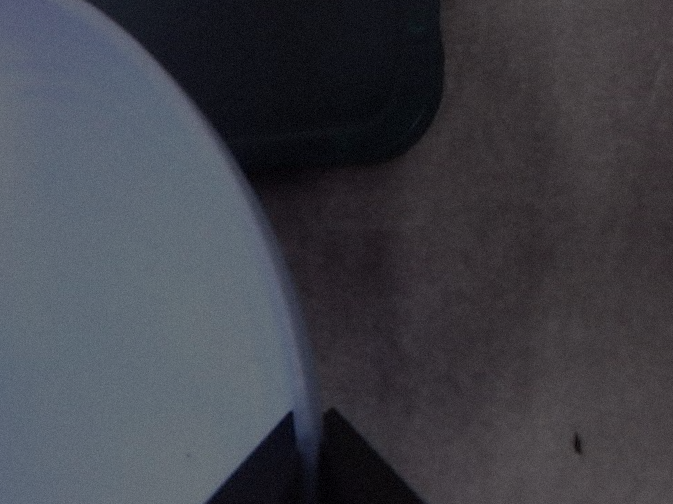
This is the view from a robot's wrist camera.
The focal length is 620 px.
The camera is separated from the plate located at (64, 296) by 0.159 m.
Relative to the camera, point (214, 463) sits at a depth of 0.138 m.
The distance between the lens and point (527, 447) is 0.178 m.
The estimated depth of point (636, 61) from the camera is 0.175 m.
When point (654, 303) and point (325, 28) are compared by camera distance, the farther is point (325, 28).
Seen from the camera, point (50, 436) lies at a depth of 0.167 m.
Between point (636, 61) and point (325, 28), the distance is 0.096 m.
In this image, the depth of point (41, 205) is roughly 0.157 m.
